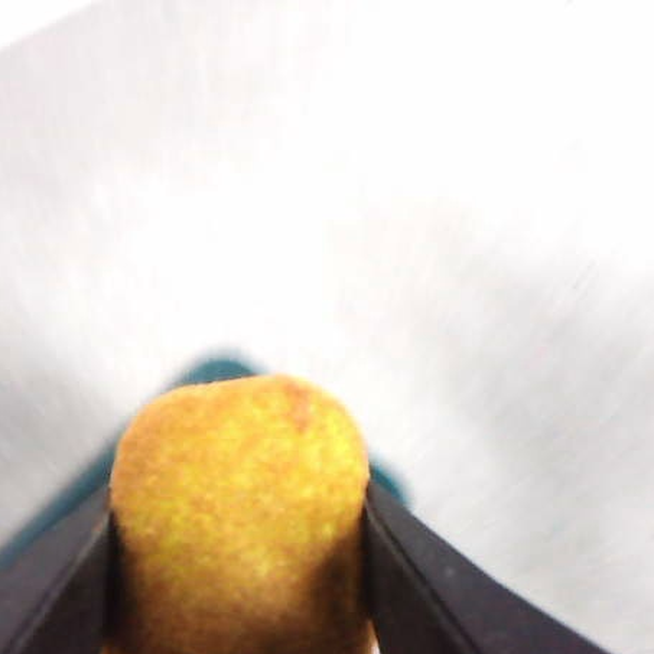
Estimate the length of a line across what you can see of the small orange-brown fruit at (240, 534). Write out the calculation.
Physical size ≈ 4.0 cm
Edge pixels: (119, 534), (360, 534)
Apparent size = 360 - 119 = 241 px
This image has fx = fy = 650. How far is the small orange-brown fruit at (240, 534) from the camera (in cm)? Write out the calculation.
Depth = focal length · physical size / apparent size = 650 · 4.0 / 241 = 10.8 cm
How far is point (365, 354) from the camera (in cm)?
45.6
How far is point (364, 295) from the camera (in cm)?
48.3
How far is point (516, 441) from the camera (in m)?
0.43
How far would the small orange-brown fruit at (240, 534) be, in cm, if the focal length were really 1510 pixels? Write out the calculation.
Depth = focal length · physical size / apparent size = 1510 · 4.0 / 241 = 25.1 cm
